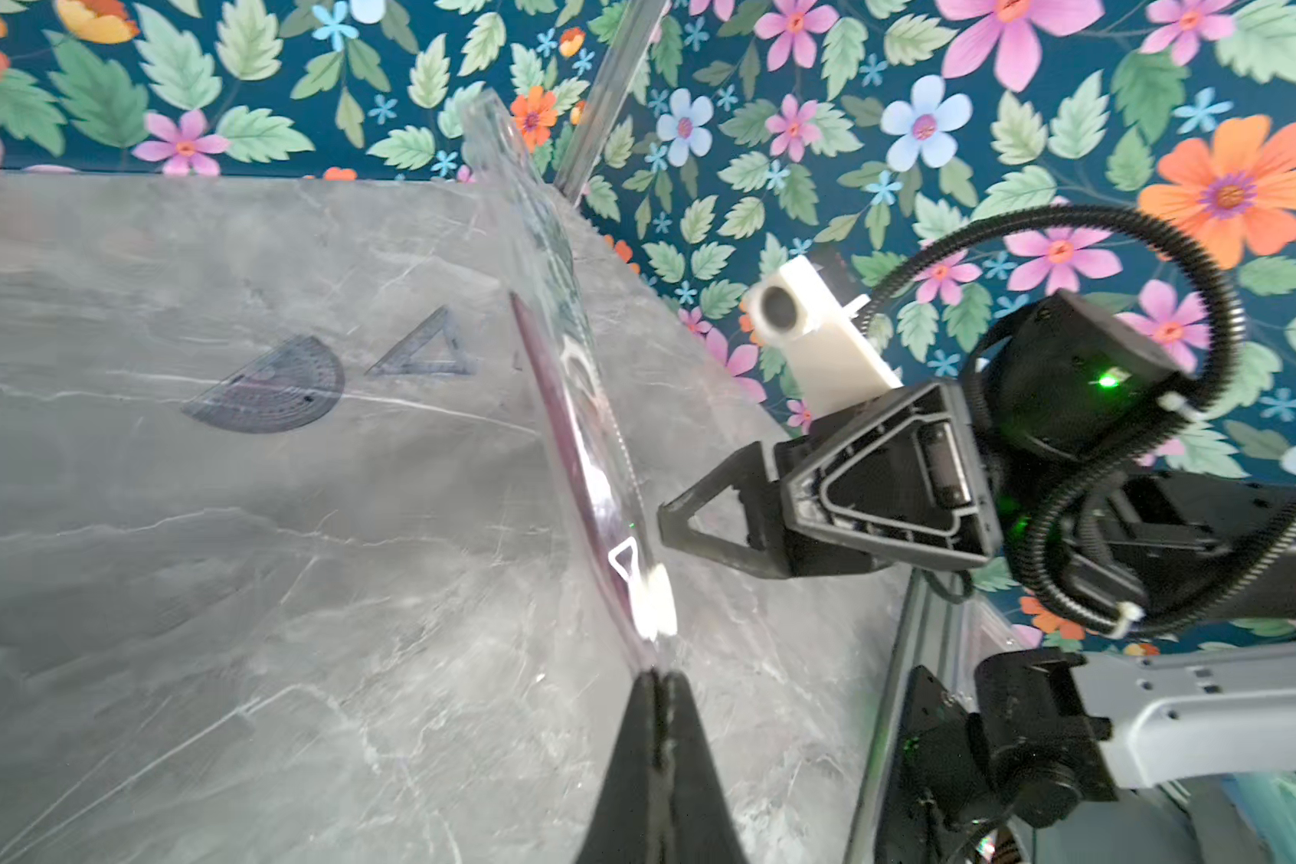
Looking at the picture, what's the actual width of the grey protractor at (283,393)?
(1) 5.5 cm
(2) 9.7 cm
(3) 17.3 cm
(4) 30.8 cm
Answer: 1
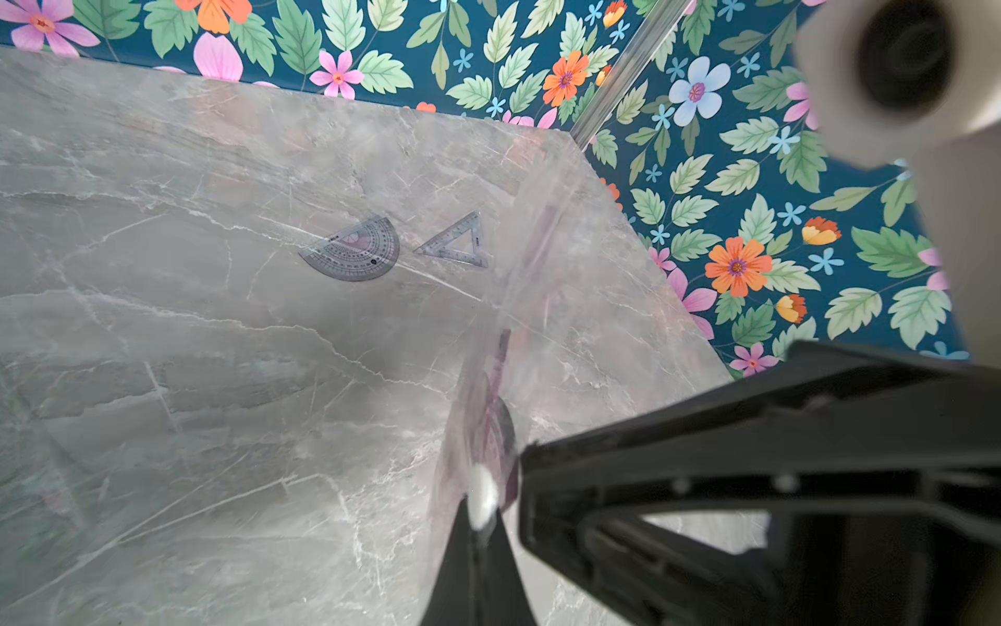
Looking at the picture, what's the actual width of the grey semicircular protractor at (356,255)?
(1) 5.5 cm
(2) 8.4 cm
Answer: 1
